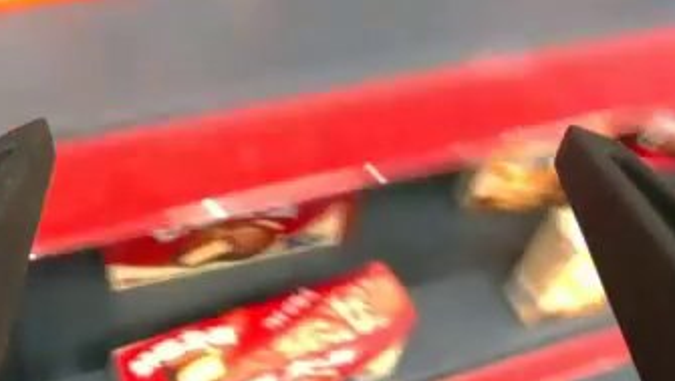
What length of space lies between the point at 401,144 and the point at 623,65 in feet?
0.40

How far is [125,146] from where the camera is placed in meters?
0.26

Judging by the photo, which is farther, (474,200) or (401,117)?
(474,200)

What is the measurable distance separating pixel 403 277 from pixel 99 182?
0.53m

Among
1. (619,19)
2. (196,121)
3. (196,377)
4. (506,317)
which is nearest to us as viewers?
(196,121)

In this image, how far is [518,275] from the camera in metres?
0.73

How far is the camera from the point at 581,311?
2.431 ft

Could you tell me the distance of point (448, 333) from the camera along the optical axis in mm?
705

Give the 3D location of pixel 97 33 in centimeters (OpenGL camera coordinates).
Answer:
(-11.0, 7.2, -28.7)

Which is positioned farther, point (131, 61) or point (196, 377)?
point (196, 377)

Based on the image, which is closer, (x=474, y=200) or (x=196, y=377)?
(x=196, y=377)

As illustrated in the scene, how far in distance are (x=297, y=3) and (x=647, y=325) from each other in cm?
25.8

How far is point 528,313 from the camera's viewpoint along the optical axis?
722mm

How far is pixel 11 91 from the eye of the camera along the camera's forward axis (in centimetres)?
25.4

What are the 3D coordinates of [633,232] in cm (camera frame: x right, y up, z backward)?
(4.5, -0.6, -10.7)

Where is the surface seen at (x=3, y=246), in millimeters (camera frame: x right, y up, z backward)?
(-51, -9, -96)

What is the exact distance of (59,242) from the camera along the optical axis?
0.820ft

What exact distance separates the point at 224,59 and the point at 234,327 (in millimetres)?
307

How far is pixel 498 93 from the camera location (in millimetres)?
317

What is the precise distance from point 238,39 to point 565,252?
1.541 ft

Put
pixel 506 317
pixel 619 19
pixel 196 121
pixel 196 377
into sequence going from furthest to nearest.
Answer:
1. pixel 506 317
2. pixel 196 377
3. pixel 619 19
4. pixel 196 121

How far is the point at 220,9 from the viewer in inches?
12.33

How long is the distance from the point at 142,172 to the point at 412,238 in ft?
1.81
